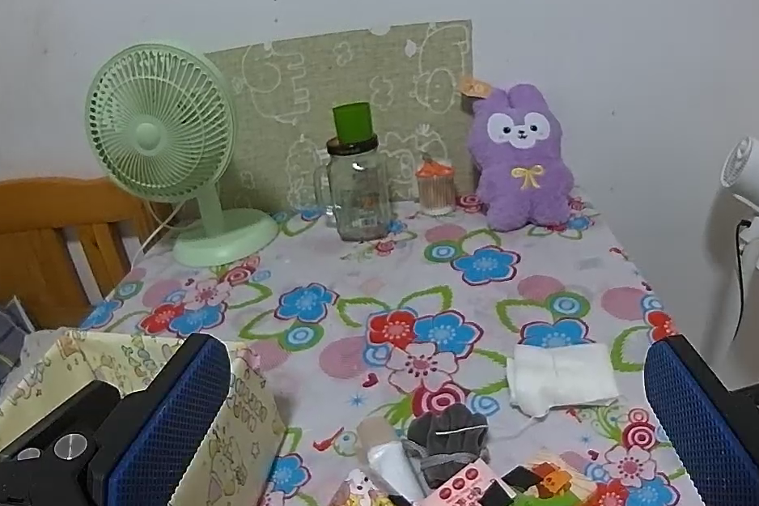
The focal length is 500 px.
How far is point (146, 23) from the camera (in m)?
0.707
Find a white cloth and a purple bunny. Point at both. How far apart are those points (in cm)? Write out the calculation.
White cloth: at (546, 377), depth ≈ 37.4 cm
Purple bunny: at (515, 140), depth ≈ 69.3 cm
Difference across the image ≈ 22.4 cm
Depth difference = 69.3 - 37.4 = 31.9 cm
Total distance = √(difference across the image² + depth difference²) = √(22.4² + 31.9²) = 39.0 cm
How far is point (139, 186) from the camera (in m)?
0.582
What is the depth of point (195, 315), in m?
0.545
